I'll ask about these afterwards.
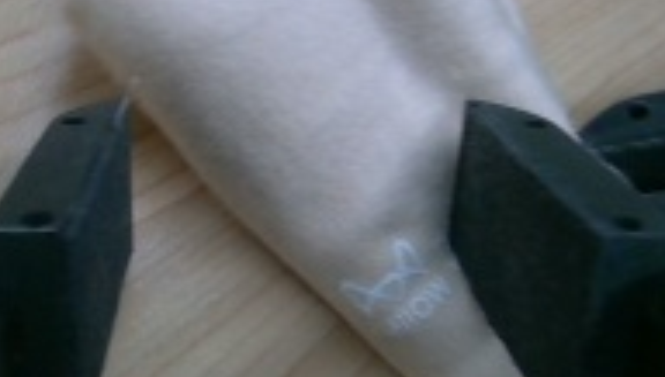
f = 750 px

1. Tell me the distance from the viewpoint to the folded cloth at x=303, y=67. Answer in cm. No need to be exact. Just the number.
10
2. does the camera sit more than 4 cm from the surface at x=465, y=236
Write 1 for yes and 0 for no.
1
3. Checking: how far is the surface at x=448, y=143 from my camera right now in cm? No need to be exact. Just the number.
10
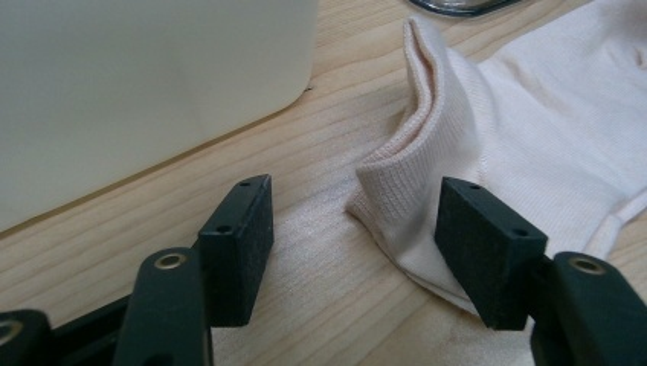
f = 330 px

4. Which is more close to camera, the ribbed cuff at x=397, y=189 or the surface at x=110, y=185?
ribbed cuff at x=397, y=189
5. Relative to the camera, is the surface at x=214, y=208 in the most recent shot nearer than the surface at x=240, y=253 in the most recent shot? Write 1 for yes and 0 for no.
0
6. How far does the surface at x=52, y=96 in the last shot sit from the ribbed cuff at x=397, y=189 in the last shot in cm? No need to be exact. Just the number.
8
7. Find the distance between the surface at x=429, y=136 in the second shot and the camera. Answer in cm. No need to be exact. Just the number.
8
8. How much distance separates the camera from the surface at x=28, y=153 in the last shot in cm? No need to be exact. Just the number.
8
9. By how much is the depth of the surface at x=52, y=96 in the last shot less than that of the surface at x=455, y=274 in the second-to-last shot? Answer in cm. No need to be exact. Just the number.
2
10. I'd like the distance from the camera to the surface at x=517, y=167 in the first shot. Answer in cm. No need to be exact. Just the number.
8
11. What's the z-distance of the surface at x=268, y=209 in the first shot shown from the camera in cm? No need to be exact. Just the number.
11
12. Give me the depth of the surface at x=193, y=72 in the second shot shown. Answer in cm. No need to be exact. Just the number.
9
